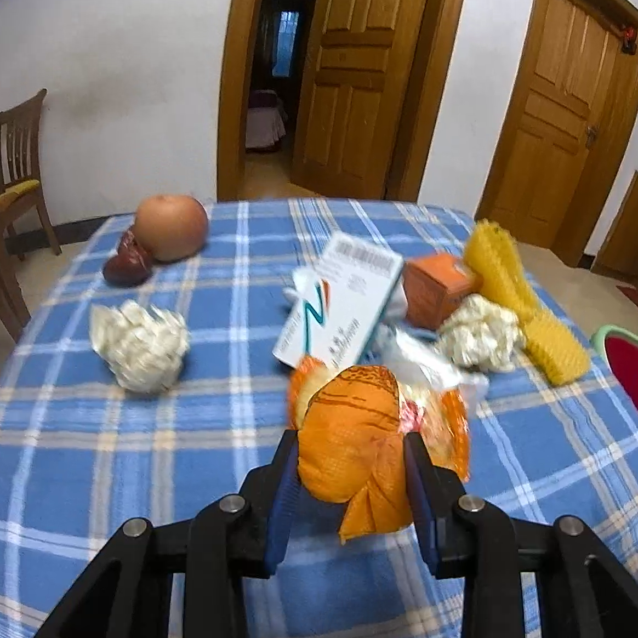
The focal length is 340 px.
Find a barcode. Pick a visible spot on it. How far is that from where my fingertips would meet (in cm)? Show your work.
Where the fingertips would meet: pixel (356, 441), depth ≈ 13.1 cm
Barcode: pixel (355, 252), depth ≈ 20.1 cm
Forward = object depth − fingertip depth = 20.1 − 13.1 = 7.0 cm
Right of the fingertips ≈ -0.1 cm
Down from the fingertips ≈ -9.7 cm
Total distance = √(forward² + right² + down²) = √(7.0² + (-0.1)² + (-9.7)²) = 12.0 cm
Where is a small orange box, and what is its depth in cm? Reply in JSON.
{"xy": [438, 282], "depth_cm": 22.6}
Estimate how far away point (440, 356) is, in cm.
20.0
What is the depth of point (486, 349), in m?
0.186
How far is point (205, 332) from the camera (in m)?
0.226
